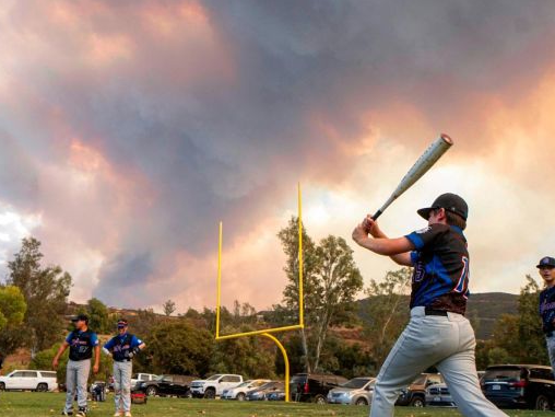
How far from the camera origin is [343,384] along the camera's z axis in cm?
3157

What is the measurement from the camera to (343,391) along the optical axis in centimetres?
2942

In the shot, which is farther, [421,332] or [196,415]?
[196,415]

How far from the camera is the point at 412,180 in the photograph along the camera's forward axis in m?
5.47

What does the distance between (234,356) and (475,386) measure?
59.9m

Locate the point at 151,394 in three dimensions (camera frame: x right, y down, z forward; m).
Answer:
(-8.75, 12.85, 40.84)

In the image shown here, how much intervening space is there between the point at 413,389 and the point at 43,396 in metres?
18.2

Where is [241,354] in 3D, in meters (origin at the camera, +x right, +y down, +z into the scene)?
(-3.78, 15.41, 62.62)

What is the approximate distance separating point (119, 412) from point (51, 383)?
37.3 metres

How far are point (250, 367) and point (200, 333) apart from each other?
6.53m

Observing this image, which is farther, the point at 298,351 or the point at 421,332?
the point at 298,351

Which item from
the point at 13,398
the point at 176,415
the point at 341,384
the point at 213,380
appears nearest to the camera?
the point at 176,415

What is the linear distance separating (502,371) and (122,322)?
14.0 m

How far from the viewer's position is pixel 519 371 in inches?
813

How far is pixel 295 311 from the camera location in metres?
65.2

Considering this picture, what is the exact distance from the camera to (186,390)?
140 ft

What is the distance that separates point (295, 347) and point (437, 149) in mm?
65850

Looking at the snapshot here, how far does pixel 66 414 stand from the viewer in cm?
1199

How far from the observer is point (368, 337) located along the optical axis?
67403 mm

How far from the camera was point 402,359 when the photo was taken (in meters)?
4.67

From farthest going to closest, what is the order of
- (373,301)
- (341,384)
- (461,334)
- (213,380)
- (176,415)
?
(373,301) > (213,380) > (341,384) > (176,415) > (461,334)

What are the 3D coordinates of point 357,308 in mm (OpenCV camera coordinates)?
(8404, 10348, 61512)

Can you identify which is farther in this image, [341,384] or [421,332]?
[341,384]
